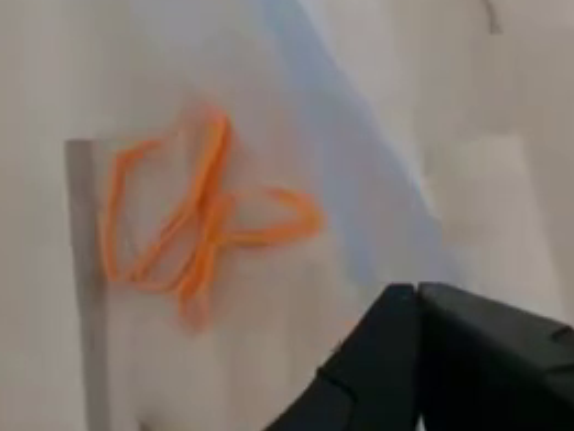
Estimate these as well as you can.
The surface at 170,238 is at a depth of 25.7 centimetres.
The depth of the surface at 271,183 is 26.7 centimetres.
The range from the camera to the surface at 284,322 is 25.4 centimetres.
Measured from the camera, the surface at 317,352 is 25.3 centimetres away.
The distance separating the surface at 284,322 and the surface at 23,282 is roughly 9.0 centimetres.
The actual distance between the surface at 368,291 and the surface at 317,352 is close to 2.9 centimetres.
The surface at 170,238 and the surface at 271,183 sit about 4.2 centimetres from each other.
